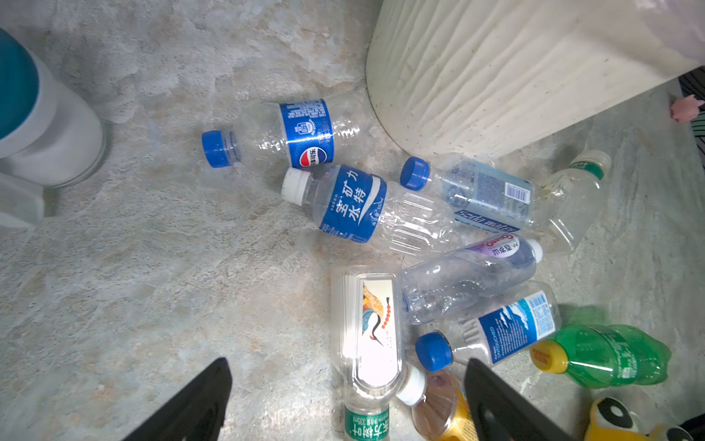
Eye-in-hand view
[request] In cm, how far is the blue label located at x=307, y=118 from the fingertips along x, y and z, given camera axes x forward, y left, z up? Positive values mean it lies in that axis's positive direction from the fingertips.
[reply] (12.4, 3.5, 14.0)
